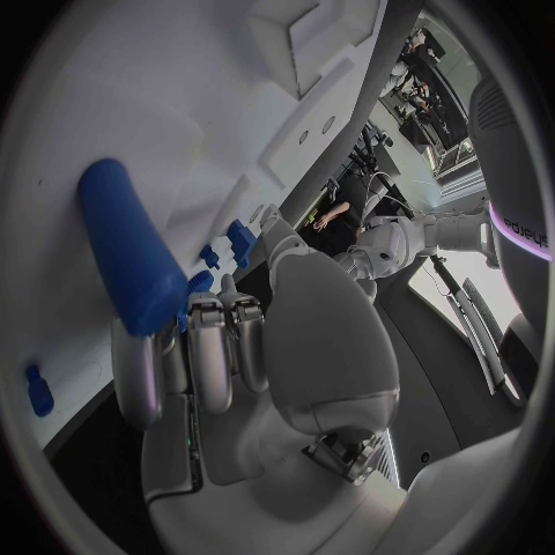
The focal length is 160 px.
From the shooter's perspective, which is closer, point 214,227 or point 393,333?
point 214,227

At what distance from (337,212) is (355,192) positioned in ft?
1.040

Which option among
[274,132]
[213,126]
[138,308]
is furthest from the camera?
[274,132]

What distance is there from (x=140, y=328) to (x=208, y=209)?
0.314 ft

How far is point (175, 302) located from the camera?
29mm

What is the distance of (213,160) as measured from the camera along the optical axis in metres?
0.073

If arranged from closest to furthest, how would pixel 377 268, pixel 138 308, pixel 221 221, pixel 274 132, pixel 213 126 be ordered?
pixel 138 308, pixel 213 126, pixel 274 132, pixel 221 221, pixel 377 268

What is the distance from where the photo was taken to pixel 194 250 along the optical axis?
12.4cm

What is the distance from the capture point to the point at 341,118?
156mm

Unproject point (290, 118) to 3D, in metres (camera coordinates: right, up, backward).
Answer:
(0.014, 0.102, -0.099)

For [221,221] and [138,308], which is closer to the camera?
[138,308]

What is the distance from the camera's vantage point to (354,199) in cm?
141.1

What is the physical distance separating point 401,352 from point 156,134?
2139 mm

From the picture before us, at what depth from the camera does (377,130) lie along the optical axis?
35.81 inches

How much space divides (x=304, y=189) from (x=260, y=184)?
0.850 feet

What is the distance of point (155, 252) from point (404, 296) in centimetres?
265.1

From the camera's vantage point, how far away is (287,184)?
198 mm

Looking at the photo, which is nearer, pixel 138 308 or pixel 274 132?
pixel 138 308

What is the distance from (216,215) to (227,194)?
18mm

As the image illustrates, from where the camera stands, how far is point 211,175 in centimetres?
8.0

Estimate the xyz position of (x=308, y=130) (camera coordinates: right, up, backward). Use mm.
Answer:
(32, 110, -118)

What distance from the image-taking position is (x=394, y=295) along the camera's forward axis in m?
2.000

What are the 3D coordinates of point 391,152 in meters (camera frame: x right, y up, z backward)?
(2.013, 1.724, -1.865)
